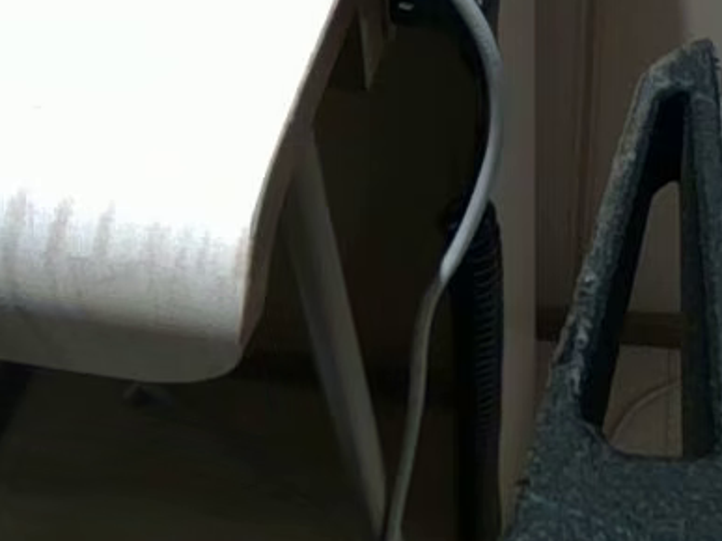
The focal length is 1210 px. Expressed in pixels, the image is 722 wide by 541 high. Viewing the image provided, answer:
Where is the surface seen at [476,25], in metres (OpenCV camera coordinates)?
(0.039, -0.083, 0.405)

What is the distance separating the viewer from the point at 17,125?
34.6cm

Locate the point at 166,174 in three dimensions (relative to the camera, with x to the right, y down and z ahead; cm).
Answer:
(-4.8, -2.6, 33.2)

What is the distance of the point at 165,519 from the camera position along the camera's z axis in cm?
110.1

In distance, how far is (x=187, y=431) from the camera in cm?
114.5

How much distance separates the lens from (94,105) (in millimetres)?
347

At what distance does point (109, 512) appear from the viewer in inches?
43.66

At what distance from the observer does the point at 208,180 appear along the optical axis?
0.33 m

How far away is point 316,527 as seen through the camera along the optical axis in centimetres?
108.1

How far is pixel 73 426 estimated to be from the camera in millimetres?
1159

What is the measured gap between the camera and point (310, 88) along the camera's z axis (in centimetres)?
35.0
